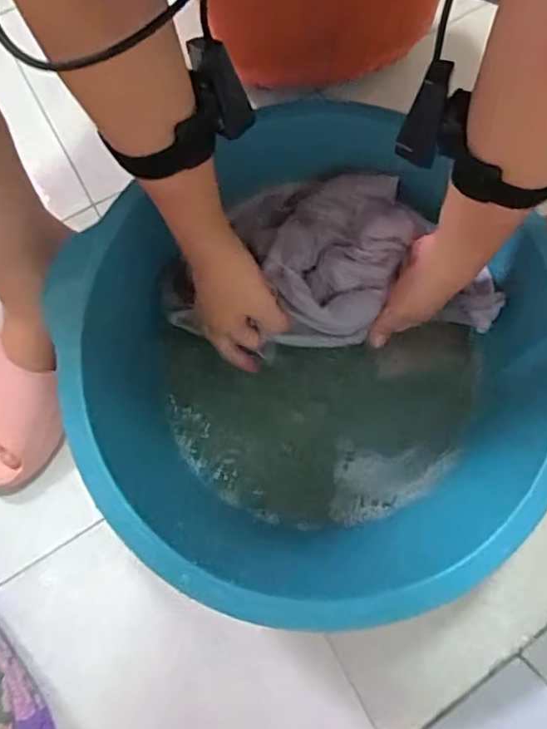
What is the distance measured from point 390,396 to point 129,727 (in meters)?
0.36

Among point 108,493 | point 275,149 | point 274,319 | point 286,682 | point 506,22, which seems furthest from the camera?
point 286,682

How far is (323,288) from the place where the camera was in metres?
0.53

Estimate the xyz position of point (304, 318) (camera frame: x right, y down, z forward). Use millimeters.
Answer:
(28, -45, 515)

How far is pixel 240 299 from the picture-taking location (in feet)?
1.57

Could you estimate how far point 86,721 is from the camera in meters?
0.60

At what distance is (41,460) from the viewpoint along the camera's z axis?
2.007 ft

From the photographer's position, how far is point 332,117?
1.739 feet

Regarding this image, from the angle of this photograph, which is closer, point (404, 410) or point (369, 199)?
point (369, 199)

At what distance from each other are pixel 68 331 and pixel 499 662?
478mm

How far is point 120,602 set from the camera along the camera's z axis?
0.61 meters

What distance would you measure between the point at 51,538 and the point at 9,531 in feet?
0.13

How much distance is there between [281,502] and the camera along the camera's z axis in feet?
1.90

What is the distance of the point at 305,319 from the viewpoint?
516 mm

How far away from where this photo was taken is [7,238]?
47.2 cm

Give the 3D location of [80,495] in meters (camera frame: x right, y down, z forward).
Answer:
(-0.178, 0.111, 0.613)

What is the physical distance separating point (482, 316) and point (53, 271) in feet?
1.15

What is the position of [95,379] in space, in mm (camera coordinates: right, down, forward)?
(-130, 4, 462)

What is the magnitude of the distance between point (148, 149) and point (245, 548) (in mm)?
309

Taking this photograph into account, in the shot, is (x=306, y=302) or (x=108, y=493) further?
(x=306, y=302)

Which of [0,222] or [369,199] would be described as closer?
[0,222]

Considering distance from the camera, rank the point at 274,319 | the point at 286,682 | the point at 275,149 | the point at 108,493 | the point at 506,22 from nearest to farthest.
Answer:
1. the point at 506,22
2. the point at 108,493
3. the point at 274,319
4. the point at 275,149
5. the point at 286,682

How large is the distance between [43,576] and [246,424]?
8.84 inches
